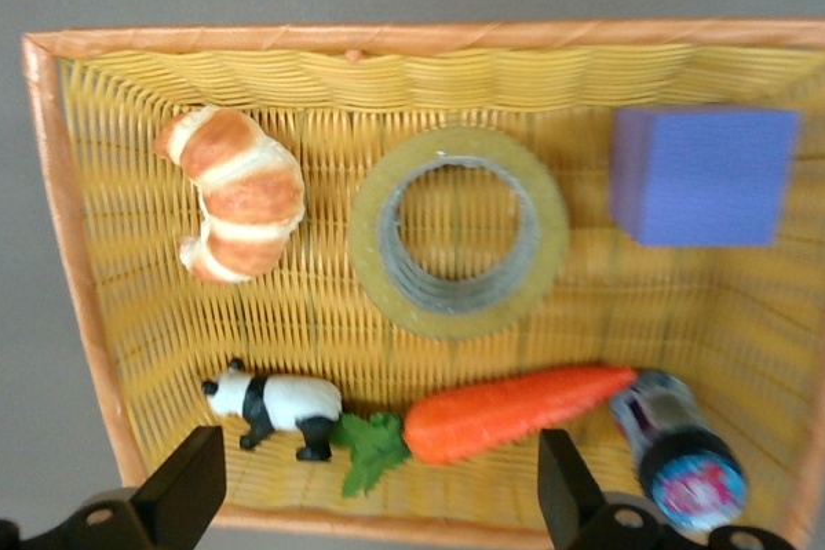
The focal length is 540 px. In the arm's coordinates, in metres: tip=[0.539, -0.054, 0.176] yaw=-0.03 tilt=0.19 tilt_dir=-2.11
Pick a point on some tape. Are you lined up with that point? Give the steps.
Tape: at (430, 306)
Spot straight below the gripper: (417, 316)
Error right in the image ≈ 0.007 m
Error up in the image ≈ 0.005 m
Image right, in the arm's axes = (cos(yaw), sin(yaw)) = (cos(-0.03), sin(-0.03)) = (1.000, -0.030)
Image up, in the arm's axes = (-sin(yaw), cos(yaw)) = (0.030, 1.000)
Move = error right × image right + error up × image up = 0.007 × (1.000, -0.030) + 0.005 × (0.030, 1.000) = (0.007, 0.005) m
Goal = tip + move = (0.539, -0.054) + (0.007, 0.005) = (0.546, -0.049) m
Distance to move = √(0.007² + 0.005²) = 0.009 m
Lined up (within 0.02 m)? 0.009 < 0.02, so yes
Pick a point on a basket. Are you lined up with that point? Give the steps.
Basket: at (751, 321)
Spot straight below the gripper: (417, 316)
Error right in the image ≈ 0.184 m
Error up in the image ≈ -0.010 m
Image right, in the arm's axes = (cos(yaw), sin(yaw)) = (cos(-0.03), sin(-0.03)) = (1.000, -0.030)
Image up, in the arm's axes = (-sin(yaw), cos(yaw)) = (0.030, 1.000)
Move = error right × image right + error up × image up = 0.184 × (1.000, -0.030) + (-0.010) × (0.030, 1.000) = (0.184, -0.016) m
Goal = tip + move = (0.539, -0.054) + (0.184, -0.016) = (0.723, -0.070) m
Distance to move = √(0.184² + (-0.016)²) = 0.185 m
Lined up (within 0.02 m)? 0.185 ≥ 0.02, so no
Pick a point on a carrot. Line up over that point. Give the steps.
Carrot: at (457, 423)
Spot straight below the gripper: (417, 316)
Error right in the image ≈ 0.021 m
Error up in the image ≈ -0.076 m
Image right, in the arm's axes = (cos(yaw), sin(yaw)) = (cos(-0.03), sin(-0.03)) = (1.000, -0.030)
Image up, in the arm's axes = (-sin(yaw), cos(yaw)) = (0.030, 1.000)
Move = error right × image right + error up × image up = 0.021 × (1.000, -0.030) + (-0.076) × (0.030, 1.000) = (0.019, -0.077) m
Goal = tip + move = (0.539, -0.054) + (0.019, -0.077) = (0.558, -0.131) m
Distance to move = √(0.019² + (-0.077)²) = 0.079 m
Lined up before the move (within 0.02 m)? 0.079 ≥ 0.02, so no
